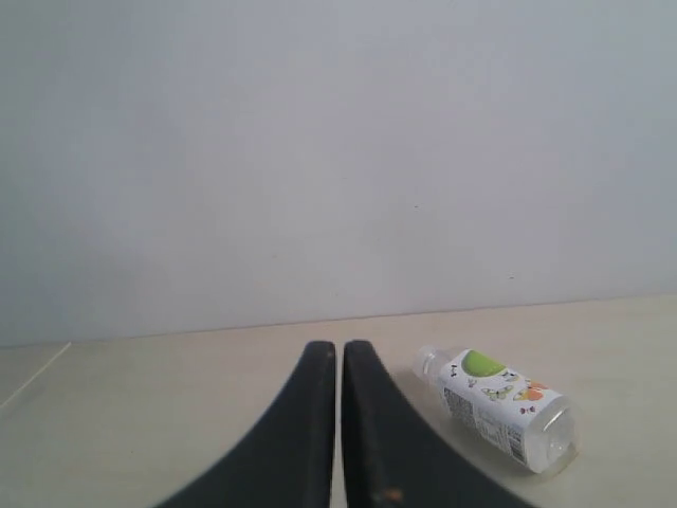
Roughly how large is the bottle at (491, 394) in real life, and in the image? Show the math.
Actual span ≈ 17.6 cm
Endpoints: (425, 349), (573, 452)
Span in pixels = √((573 - 425)² + (452 - 349)²) = 180 px
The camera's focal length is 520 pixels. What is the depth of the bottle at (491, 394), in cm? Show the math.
Distance = focal length × actual span / span in pixels = 520 × 17.6 / 180 = 50.8 cm
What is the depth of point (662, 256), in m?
0.59
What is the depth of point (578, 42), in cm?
49.5
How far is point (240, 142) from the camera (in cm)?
66.2
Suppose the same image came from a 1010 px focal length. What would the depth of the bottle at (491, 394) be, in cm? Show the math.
Distance = focal length × actual span / span in pixels = 1010 × 17.6 / 180 = 98.8 cm
